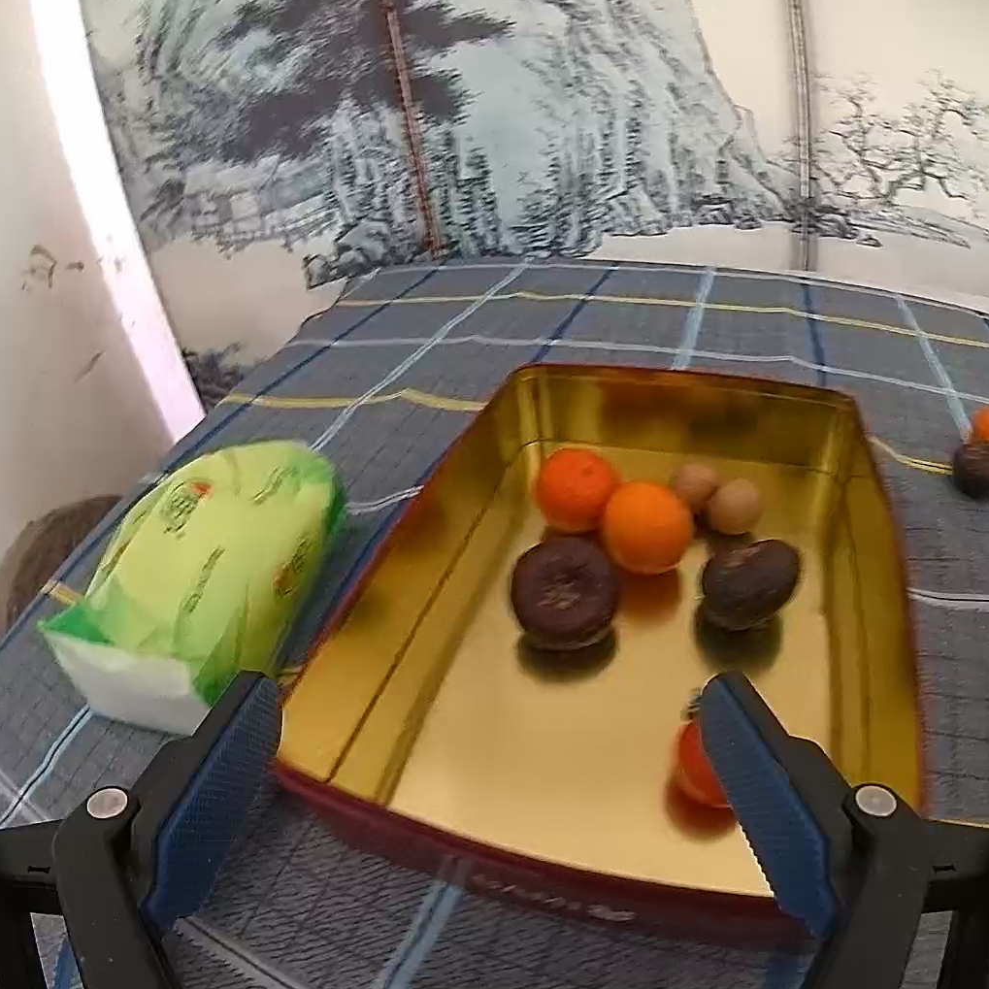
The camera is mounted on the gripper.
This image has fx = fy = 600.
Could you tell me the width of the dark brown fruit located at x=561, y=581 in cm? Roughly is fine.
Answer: 4
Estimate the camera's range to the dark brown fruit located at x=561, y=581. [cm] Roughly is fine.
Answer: 21
